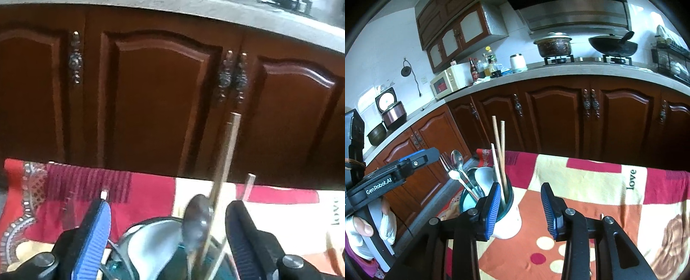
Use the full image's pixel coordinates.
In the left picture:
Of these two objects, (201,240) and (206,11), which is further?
(206,11)

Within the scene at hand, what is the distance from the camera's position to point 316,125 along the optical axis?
2.678ft

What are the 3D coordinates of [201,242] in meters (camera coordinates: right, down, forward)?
(0.026, 0.089, 0.236)

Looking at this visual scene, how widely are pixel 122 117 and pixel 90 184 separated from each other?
0.419m

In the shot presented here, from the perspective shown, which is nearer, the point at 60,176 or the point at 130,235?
the point at 130,235

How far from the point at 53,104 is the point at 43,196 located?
445 mm

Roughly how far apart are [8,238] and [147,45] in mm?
541

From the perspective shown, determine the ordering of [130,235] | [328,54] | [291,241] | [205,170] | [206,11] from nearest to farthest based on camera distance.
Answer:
[130,235] < [291,241] < [206,11] < [328,54] < [205,170]

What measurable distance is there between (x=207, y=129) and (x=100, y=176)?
47.2cm

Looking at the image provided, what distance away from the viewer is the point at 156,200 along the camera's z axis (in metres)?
0.413

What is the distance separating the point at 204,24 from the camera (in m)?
0.652

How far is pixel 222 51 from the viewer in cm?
69.6

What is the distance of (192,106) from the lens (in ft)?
2.581

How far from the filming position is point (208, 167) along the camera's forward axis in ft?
2.985

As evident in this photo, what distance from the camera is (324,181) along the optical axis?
945 mm

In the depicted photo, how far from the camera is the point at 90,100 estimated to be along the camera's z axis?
30.45 inches

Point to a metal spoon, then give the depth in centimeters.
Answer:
(196,226), 23.3 centimeters

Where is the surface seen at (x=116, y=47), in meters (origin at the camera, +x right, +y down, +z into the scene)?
(-0.143, -0.237, 0.691)
